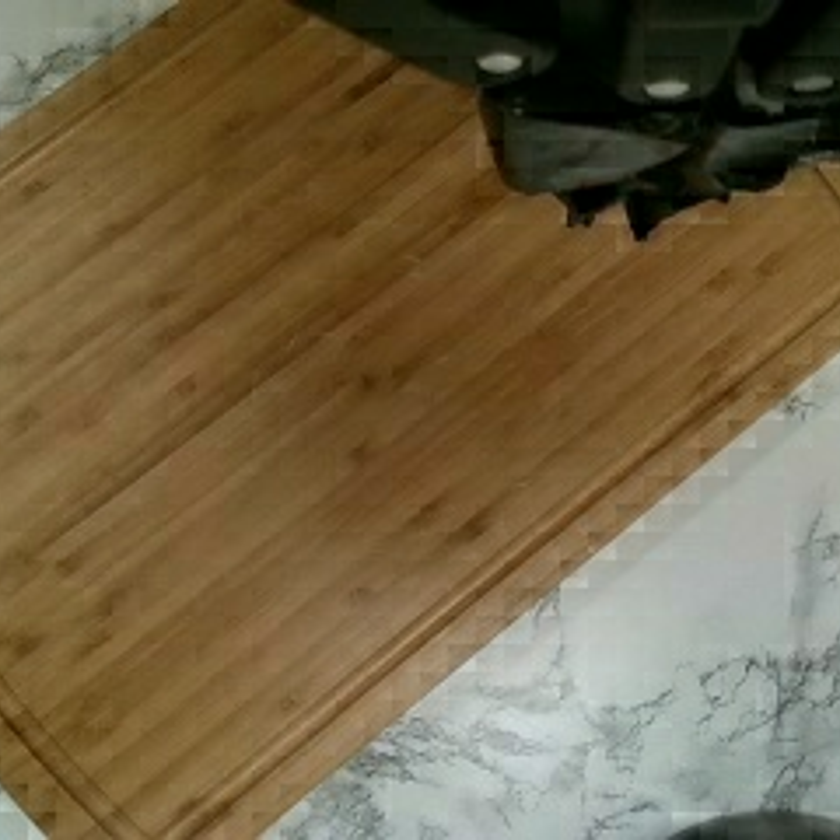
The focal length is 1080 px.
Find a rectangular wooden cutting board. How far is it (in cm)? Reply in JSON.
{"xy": [330, 421], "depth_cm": 43.4}
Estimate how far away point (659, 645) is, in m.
0.427
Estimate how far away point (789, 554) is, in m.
0.433
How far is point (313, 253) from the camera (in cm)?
44.9
